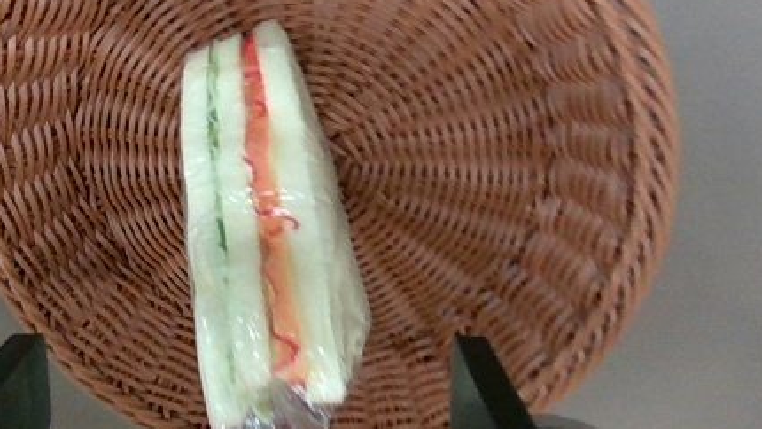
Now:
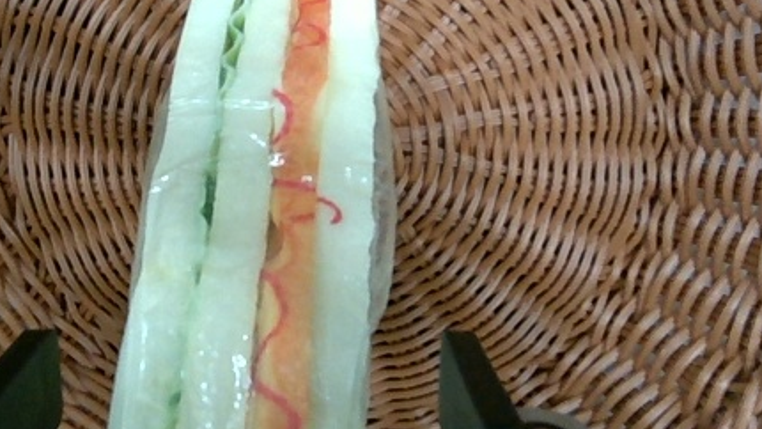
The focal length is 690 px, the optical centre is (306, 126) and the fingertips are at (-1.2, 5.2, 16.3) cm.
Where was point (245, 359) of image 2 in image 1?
[261, 323]
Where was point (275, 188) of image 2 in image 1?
[258, 219]
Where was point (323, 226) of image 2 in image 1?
[289, 233]
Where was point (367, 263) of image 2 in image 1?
[320, 248]
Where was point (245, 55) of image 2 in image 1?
[221, 136]
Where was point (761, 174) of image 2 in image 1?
[603, 184]
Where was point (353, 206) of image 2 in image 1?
[305, 216]
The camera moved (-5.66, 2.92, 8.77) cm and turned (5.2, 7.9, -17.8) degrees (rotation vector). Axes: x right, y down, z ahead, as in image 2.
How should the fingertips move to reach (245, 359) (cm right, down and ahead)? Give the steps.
Match in image 1: (261, 323)
Lens distortion: small
Corrected for the turn = (261, 323) rotated by (-5.2, -7.9, 17.8) degrees = (91, 358)
Parallax in x = 91 - 245 = -154 px
Pixels from centre = 91 - 306 = -215 px
Depth = (focal length × move right - pixels from centre × move ahead) / parallax = (690 × (-5.66) - (-215) × 8.77) / (-154) = (-3905.4 - (-1885.55)) / (-154) = -2019.85 / (-154) = 13.1 cm
Right of the camera = (x - centre x) × depth / focal length = (245 - 306) × 13.1 / 690 = -1.2 cm
Down from the camera = (y - centre y) × depth / focal length = (359 - 126) × 13.1 / 690 = 4.4 cm
Offset = (right, down, depth) - fingertips = (-1.2, 4.4, 13.1) - (-1.2, 5.2, 16.3) = (0.0, -0.8, -3.2) cm
Between the fingers? maybe
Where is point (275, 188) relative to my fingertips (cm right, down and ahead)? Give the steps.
Match in image 1: (258, 219)
Lens distortion: small
Corrected for the turn = (258, 219) rotated by (-5.2, -7.9, 17.8) degrees = (123, 251)
Parallax in x = 123 - 275 = -152 px
Pixels from centre = 123 - 306 = -183 px
Depth = (focal length × move right - pixels from centre × move ahead) / parallax = (690 × (-5.66) - (-183) × 8.77) / (-152) = (-3905.4 - (-1604.91)) / (-152) = -2300.49 / (-152) = 15.1 cm
Right of the camera = (x - centre x) × depth / focal length = (275 - 306) × 15.1 / 690 = -0.7 cm
Down from the camera = (y - centre y) × depth / focal length = (188 - 126) × 15.1 / 690 = 1.4 cm
Offset = (right, down, depth) - fingertips = (-0.7, 1.4, 15.1) - (-1.2, 5.2, 16.3) = (0.5, -3.8, -1.2) cm
Between the fingers? no
